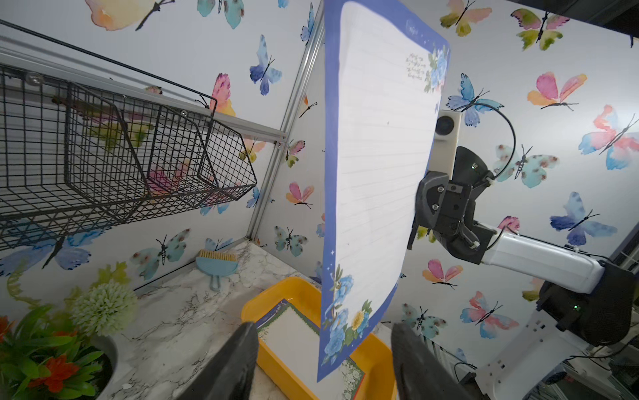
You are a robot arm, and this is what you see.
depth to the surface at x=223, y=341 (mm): 482
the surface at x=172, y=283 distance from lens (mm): 552
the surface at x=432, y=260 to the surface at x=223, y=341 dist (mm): 647
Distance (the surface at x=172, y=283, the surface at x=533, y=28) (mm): 1092
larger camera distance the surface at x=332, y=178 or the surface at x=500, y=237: surface at x=500, y=237
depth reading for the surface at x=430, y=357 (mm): 68
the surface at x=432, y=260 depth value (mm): 747
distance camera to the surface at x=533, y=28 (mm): 571
